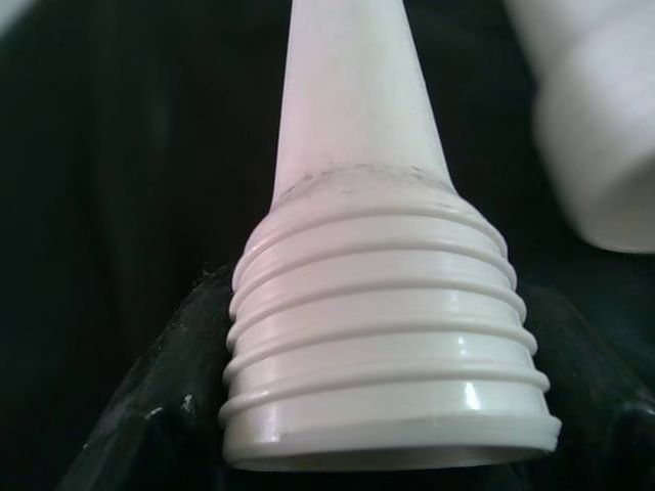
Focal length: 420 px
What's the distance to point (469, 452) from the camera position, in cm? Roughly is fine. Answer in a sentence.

The distance between the lens and point (469, 452) is 6 cm.

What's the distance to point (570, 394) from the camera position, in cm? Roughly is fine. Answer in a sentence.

The distance between the lens and point (570, 394) is 6 cm.

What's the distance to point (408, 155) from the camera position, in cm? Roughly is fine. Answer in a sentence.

The distance between the lens and point (408, 155) is 8 cm.

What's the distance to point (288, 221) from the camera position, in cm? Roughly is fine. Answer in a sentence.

The distance between the lens and point (288, 221) is 7 cm.

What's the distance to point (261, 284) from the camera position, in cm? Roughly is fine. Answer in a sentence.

The distance between the lens and point (261, 284) is 7 cm.

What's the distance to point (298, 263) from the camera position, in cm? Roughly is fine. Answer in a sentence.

The distance between the lens and point (298, 263) is 6 cm.

